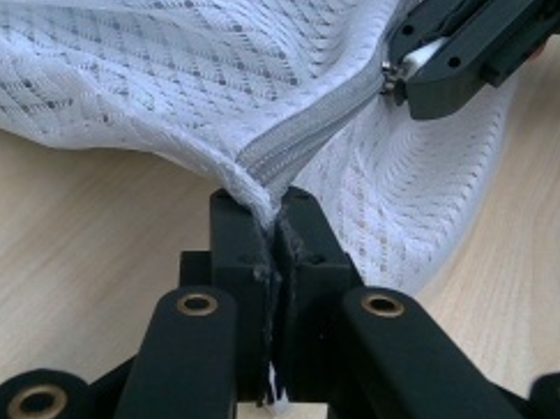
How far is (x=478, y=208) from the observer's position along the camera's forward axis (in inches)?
7.99

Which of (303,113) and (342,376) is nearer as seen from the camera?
(342,376)

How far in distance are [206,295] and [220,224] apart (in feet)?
0.062

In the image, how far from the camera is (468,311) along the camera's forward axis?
0.176 m

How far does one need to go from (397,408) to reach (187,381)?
2.3 cm

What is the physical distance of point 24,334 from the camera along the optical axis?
5.10 inches

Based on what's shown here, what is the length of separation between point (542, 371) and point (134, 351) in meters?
0.128

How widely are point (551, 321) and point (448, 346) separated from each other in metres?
0.138

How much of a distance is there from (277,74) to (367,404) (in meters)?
0.110

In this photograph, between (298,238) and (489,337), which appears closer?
(298,238)

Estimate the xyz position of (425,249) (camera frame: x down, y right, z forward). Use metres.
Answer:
(0.013, 0.047, 0.171)

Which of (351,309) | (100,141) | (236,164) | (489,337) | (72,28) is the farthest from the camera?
(489,337)

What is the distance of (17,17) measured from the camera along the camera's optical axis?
0.480ft

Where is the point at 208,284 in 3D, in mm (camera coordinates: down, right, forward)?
(12, -12, 83)

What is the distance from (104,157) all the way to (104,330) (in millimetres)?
63

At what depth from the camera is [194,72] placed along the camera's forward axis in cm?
15.4

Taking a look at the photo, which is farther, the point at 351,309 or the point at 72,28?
the point at 72,28

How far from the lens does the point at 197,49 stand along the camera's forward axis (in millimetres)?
153

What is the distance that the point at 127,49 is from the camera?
15.1 centimetres

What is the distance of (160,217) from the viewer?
16.2 centimetres

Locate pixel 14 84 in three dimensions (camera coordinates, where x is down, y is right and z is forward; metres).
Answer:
(-0.037, -0.078, 0.137)

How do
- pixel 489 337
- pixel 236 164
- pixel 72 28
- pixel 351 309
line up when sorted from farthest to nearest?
1. pixel 489 337
2. pixel 72 28
3. pixel 236 164
4. pixel 351 309

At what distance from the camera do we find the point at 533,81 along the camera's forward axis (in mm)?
267
